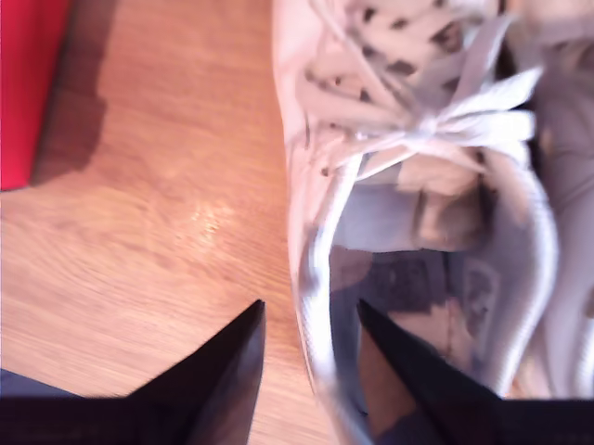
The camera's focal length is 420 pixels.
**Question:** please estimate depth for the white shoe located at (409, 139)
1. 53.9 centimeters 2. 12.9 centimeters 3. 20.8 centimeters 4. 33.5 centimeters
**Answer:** 2. 12.9 centimeters

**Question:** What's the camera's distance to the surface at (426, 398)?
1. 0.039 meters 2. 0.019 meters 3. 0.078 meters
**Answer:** 3. 0.078 meters

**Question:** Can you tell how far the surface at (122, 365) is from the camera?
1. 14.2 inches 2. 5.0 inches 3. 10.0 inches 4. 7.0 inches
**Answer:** 3. 10.0 inches

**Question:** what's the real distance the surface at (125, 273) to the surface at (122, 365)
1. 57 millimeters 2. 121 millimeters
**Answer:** 1. 57 millimeters

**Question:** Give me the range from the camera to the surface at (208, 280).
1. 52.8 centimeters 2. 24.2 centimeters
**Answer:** 2. 24.2 centimeters

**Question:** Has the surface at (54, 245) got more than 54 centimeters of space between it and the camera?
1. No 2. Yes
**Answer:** 1. No

